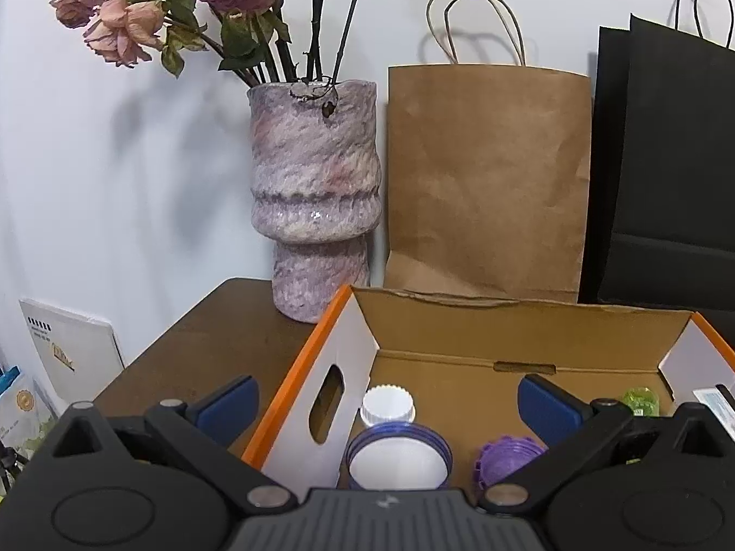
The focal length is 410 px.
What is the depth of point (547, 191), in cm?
35.6
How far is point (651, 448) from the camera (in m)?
0.067
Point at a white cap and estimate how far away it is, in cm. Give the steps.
Position in the image: (387, 402)
Edges: (360, 408), (413, 401)
Size in pixels = √((413 - 360)² + (408 - 401)²) = 53 px
True size ≈ 3.8 cm
Depth = focal length · true size / size in pixels = 410 · 3.8 / 53 = 29.4 cm
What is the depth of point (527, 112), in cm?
34.0
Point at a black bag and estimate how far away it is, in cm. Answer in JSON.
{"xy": [705, 136], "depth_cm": 26.6}
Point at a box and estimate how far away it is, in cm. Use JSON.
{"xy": [462, 355], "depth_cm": 35.3}
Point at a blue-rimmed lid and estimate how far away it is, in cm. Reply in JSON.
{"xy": [396, 429], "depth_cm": 26.6}
